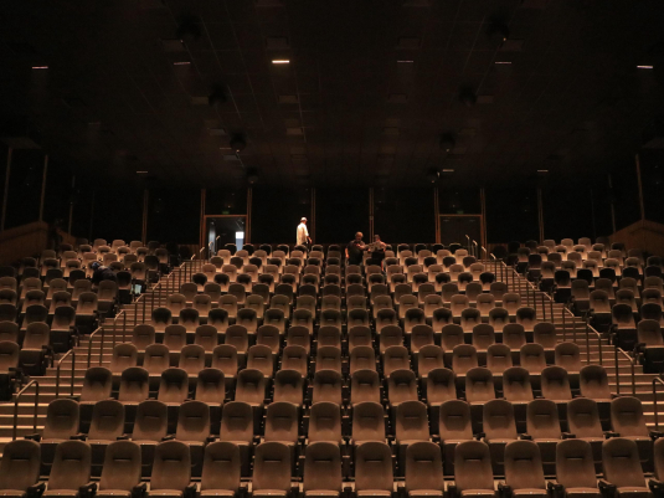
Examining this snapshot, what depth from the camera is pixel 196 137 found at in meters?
13.5

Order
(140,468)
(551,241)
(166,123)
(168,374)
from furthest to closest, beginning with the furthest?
1. (551,241)
2. (166,123)
3. (168,374)
4. (140,468)

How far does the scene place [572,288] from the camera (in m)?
10.4

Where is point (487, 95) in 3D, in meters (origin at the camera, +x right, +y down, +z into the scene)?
(2.59, -2.56, 11.22)

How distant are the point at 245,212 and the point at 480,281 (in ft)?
27.4

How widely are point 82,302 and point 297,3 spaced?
5.21 metres

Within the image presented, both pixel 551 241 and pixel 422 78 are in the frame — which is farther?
pixel 551 241

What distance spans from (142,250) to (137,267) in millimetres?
2468

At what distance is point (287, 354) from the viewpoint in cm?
792

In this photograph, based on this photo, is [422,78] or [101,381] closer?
[101,381]

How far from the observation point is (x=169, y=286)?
1254cm

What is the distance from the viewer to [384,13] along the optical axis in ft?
27.6

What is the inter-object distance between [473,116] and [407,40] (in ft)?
11.5

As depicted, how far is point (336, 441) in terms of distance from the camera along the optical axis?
6590 millimetres

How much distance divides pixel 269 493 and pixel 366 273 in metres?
6.39

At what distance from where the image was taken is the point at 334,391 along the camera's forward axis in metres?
7.21

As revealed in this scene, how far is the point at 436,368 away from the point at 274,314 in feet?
8.41

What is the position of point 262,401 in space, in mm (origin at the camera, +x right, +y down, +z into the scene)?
(-732, 1610, 7165)

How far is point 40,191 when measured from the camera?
15.2 meters

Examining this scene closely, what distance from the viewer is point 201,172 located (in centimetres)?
1641

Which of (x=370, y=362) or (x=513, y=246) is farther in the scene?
(x=513, y=246)

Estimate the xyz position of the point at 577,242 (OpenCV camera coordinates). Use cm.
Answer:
(599, -15, 1638)

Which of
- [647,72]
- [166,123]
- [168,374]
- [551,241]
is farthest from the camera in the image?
[551,241]
